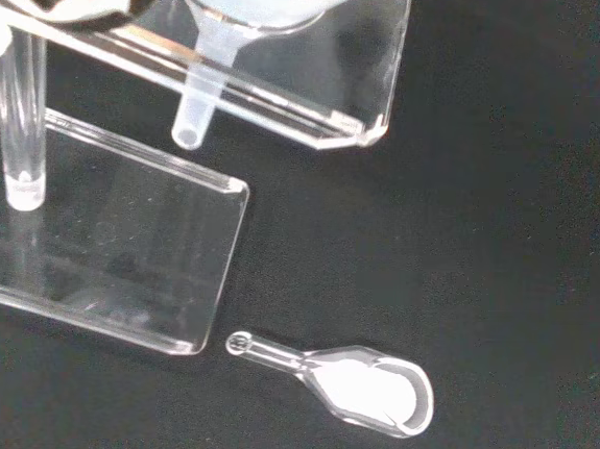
Distance of the surface at 162,417 from the lens, in meters? Number only.
0.282
Please compute the straight-line distance between the surface at 276,337 and the surface at 63,175. Give it in meters. Number only.
0.130
Along the viewing direction, how far away is the surface at 112,407, in meters? Number only.
0.276
Camera-to-surface at 276,337 range, in meters? Number only.
0.316
Where along the depth axis is the surface at 553,165, counting from the camera, in meters? Number only.
0.437
Is the camera more than 0.21m away from the surface at 248,138?
Yep
